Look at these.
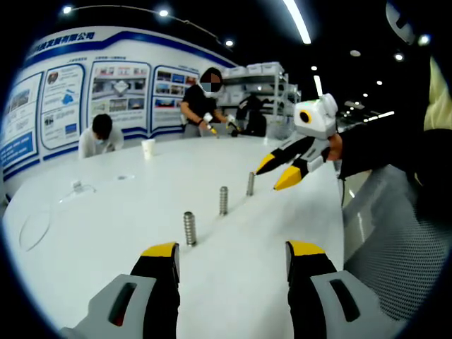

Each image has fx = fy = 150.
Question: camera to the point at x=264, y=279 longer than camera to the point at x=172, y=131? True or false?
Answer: False

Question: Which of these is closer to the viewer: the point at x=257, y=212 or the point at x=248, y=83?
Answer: The point at x=257, y=212

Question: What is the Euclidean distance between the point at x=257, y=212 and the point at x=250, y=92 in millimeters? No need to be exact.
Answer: 3807 mm

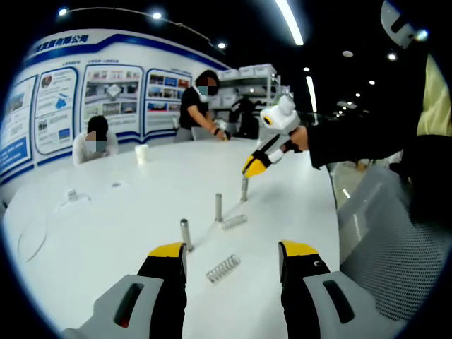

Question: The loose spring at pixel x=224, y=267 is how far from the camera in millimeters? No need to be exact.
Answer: 182 mm

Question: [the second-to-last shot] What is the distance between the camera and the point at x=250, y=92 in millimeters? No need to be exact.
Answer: 3401 mm

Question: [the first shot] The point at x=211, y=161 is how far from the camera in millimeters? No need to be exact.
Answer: 634 mm

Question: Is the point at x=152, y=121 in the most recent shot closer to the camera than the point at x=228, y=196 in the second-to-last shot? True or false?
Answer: False

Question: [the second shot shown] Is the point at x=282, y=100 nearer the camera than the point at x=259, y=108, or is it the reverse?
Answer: The point at x=282, y=100

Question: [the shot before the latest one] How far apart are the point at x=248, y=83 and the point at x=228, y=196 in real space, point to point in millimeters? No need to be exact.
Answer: 3095 mm

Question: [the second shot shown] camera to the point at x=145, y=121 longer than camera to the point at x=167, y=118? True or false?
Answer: False

